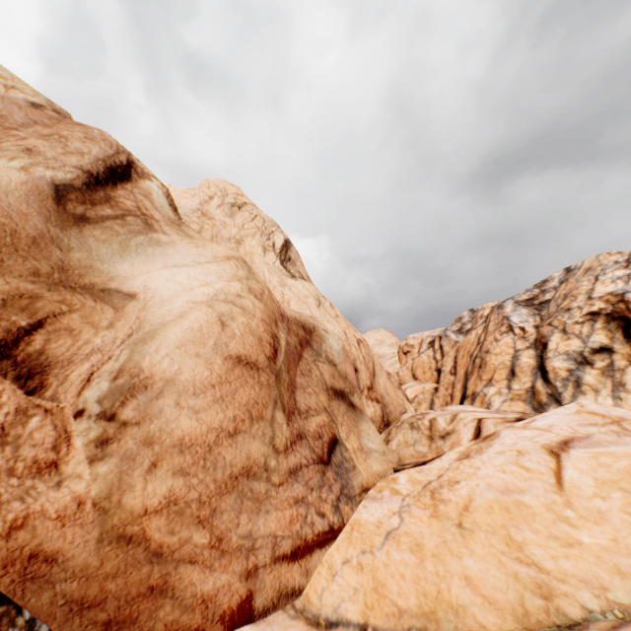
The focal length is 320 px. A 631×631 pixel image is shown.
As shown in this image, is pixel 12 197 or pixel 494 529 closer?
pixel 494 529

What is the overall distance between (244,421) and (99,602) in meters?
3.01

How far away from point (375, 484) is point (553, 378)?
13.7 metres

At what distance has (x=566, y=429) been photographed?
6449mm

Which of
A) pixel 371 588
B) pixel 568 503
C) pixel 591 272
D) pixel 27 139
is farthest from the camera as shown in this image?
pixel 591 272

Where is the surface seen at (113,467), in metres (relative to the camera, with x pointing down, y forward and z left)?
(2.19, 4.54, 2.90)

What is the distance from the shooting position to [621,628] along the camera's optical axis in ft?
11.3

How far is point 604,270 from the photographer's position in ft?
57.2

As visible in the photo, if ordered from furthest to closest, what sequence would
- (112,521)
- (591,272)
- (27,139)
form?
(591,272)
(27,139)
(112,521)

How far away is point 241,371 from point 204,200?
1310cm

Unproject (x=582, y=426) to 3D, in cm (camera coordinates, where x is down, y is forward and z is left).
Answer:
(227, 646, -546)

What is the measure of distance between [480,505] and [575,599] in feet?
5.11

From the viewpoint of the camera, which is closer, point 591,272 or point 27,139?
point 27,139

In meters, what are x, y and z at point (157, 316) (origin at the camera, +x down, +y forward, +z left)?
(0.03, 5.75, 2.88)

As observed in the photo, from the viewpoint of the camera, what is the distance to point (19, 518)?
4.08 metres

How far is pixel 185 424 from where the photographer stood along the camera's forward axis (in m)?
5.11

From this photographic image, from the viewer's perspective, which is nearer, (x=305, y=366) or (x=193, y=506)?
(x=193, y=506)

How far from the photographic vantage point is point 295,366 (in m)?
8.16

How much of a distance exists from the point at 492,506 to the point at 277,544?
3.84 metres

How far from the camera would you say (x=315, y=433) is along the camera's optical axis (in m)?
6.88

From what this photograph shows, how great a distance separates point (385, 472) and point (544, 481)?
11.9ft

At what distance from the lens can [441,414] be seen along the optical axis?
32.8 ft

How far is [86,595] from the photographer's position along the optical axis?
14.2 feet
